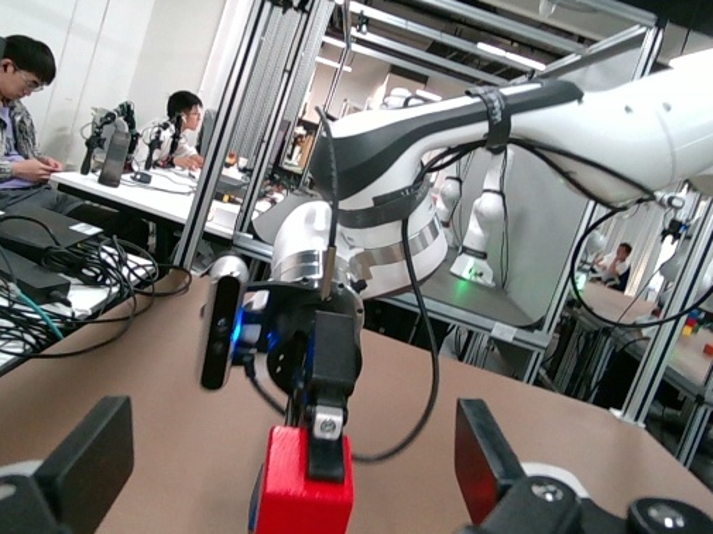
Measured at the fingertips, my distance to the red block seen at (x=300, y=492) is 0.202 metres.
